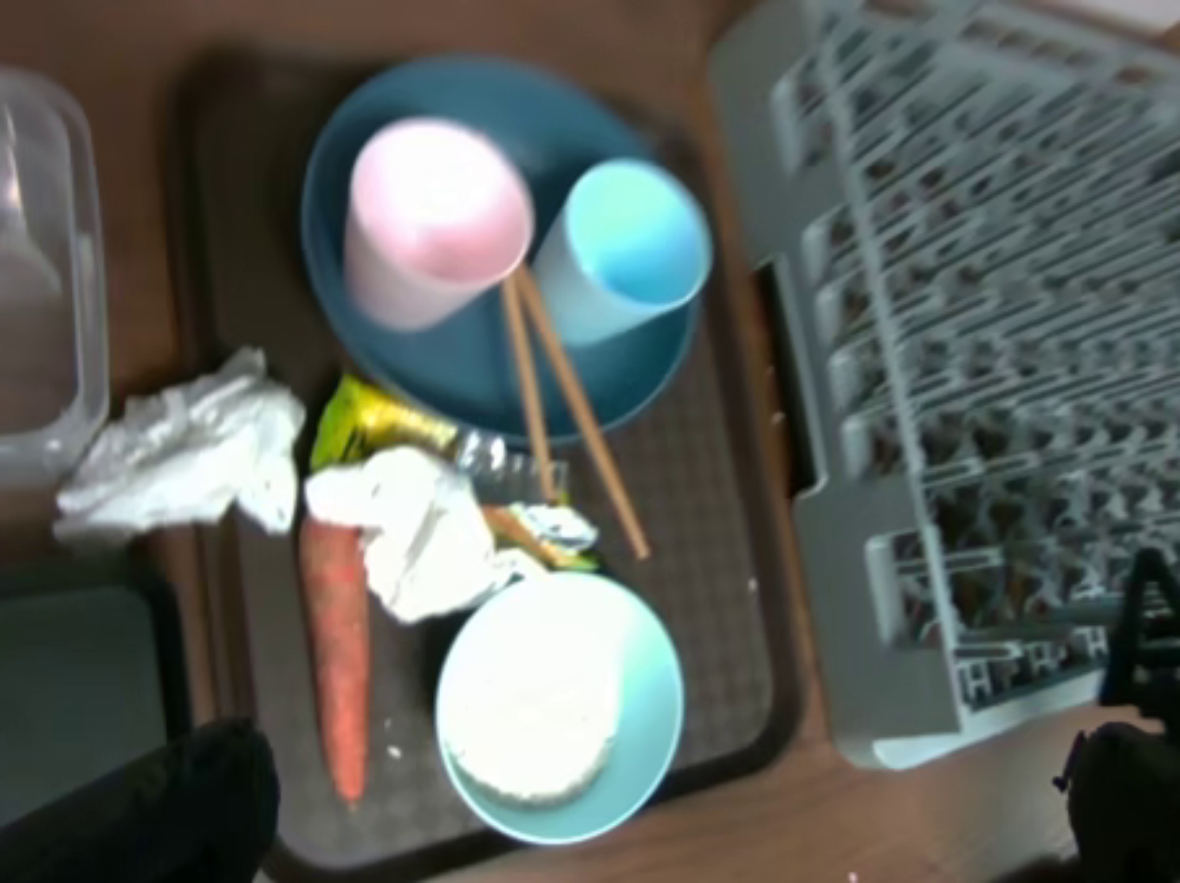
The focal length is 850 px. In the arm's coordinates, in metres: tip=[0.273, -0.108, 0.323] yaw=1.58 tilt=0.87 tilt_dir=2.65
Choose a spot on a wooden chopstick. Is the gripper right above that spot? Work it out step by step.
Wooden chopstick: pixel (622, 510)
Going straight down, the gripper lands at: (292, 717)
Offset right in the image: about 0.123 m
Offset up in the image: about 0.096 m
Image right, in the arm's axes = (cos(yaw), sin(yaw)) = (cos(1.58), sin(1.58)) = (-0.009, 1.000)
Image up, in the arm's axes = (-sin(yaw), cos(yaw)) = (-1.000, -0.009)
Move = offset right * image right + offset up * image up = 0.123 * (-0.009, 1.000) + 0.096 * (-1.000, -0.009) = (-0.097, 0.122) m
New position = tip + move = (0.273, -0.108) + (-0.097, 0.122) = (0.176, 0.014) m
Distance to move = sqrt((-0.097)^2 + 0.122^2) = 0.156 m
Lined up (within 0.02 m)? 0.156 >= 0.02, so no
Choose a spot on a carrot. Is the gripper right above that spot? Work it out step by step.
Carrot: pixel (333, 562)
Going straight down, the gripper lands at: (292, 717)
Offset right in the image: about 0.005 m
Offset up in the image: about 0.066 m
Image right, in the arm's axes = (cos(yaw), sin(yaw)) = (cos(1.58), sin(1.58)) = (-0.009, 1.000)
Image up, in the arm's axes = (-sin(yaw), cos(yaw)) = (-1.000, -0.009)
Move = offset right * image right + offset up * image up = 0.005 * (-0.009, 1.000) + 0.066 * (-1.000, -0.009) = (-0.066, 0.004) m
New position = tip + move = (0.273, -0.108) + (-0.066, 0.004) = (0.207, -0.104) m
Distance to move = sqrt((-0.066)^2 + 0.004^2) = 0.066 m
Lined up (within 0.02 m)? 0.066 >= 0.02, so no
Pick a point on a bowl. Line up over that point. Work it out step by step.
Bowl: pixel (617, 627)
Going straight down, the gripper lands at: (292, 717)
Offset right in the image: about 0.140 m
Offset up in the image: about 0.046 m
Image right, in the arm's axes = (cos(yaw), sin(yaw)) = (cos(1.58), sin(1.58)) = (-0.009, 1.000)
Image up, in the arm's axes = (-sin(yaw), cos(yaw)) = (-1.000, -0.009)
Move = offset right * image right + offset up * image up = 0.140 * (-0.009, 1.000) + 0.046 * (-1.000, -0.009) = (-0.047, 0.140) m
New position = tip + move = (0.273, -0.108) + (-0.047, 0.140) = (0.226, 0.032) m
Distance to move = sqrt((-0.047)^2 + 0.140^2) = 0.148 m
Lined up before the move (within 0.02 m)? 0.148 >= 0.02, so no
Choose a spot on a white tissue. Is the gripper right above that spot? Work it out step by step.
White tissue: pixel (188, 458)
Going straight down, the gripper lands at: (292, 717)
Offset right in the image: about -0.056 m
Offset up in the image: about 0.100 m
Image right, in the arm's axes = (cos(yaw), sin(yaw)) = (cos(1.58), sin(1.58)) = (-0.009, 1.000)
Image up, in the arm's axes = (-sin(yaw), cos(yaw)) = (-1.000, -0.009)
Move = offset right * image right + offset up * image up = -0.056 * (-0.009, 1.000) + 0.100 * (-1.000, -0.009) = (-0.099, -0.057) m
New position = tip + move = (0.273, -0.108) + (-0.099, -0.057) = (0.174, -0.165) m
Distance to move = sqrt((-0.099)^2 + (-0.057)^2) = 0.114 m
Lined up (within 0.02 m)? 0.114 >= 0.02, so no
